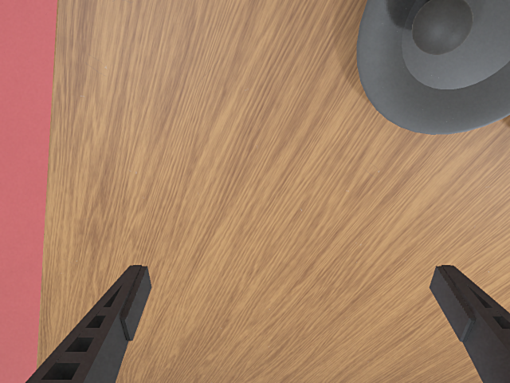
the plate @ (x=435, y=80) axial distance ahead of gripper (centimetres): 25.3
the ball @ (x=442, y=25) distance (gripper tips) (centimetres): 24.5
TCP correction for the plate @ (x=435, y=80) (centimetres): right: 15.4 / up: 0.7
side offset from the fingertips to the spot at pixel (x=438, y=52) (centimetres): right: 13.1
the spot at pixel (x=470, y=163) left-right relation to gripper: right
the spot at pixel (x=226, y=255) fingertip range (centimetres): 39.0
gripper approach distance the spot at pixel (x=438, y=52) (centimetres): 21.1
